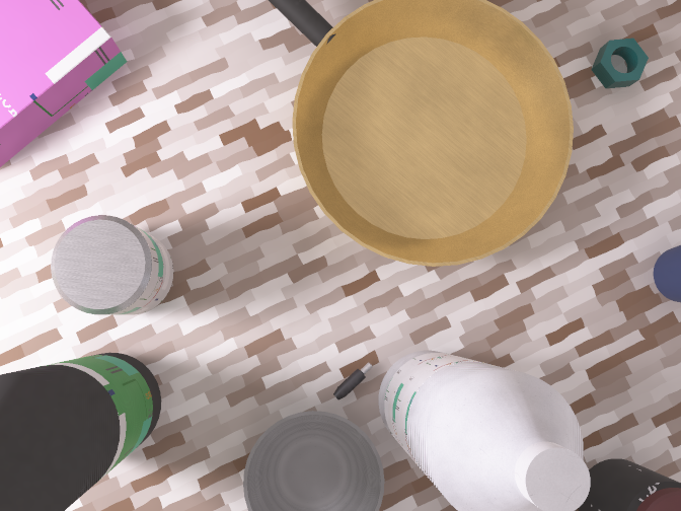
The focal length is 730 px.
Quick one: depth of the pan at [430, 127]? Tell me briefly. 66 cm.
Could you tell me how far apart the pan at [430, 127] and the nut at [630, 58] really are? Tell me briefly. 19 cm
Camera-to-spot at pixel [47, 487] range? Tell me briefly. The spot at pixel [47, 487] sits about 37 cm away.
